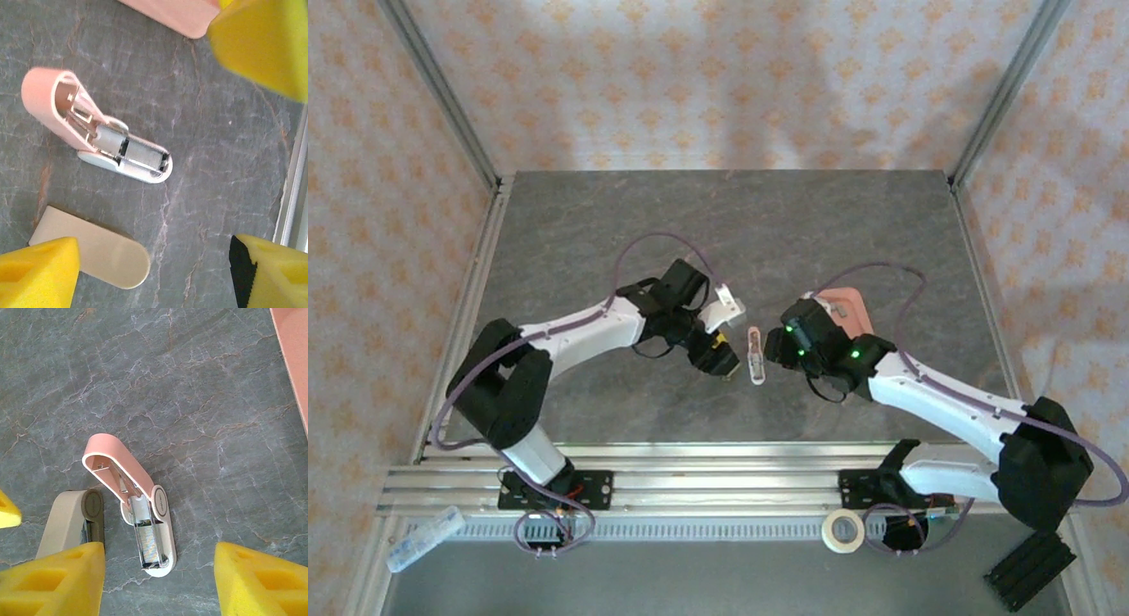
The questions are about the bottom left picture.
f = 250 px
Question: right shift needed to reach the beige stapler at [72, 523]? Write 1 for yes and 0 for no.
Answer: 0

Question: Must the end effector translate rightward to align with the small pink stapler at [132, 494]? Write 1 for yes and 0 for no.
Answer: 0

Question: What's the approach distance from the fingertips to the small pink stapler at [132, 494] (inches)?
Answer: 3.2

Question: Approach-axis distance from fingertips to the beige stapler at [72, 523], please. I need it in inches.
Answer: 3.1

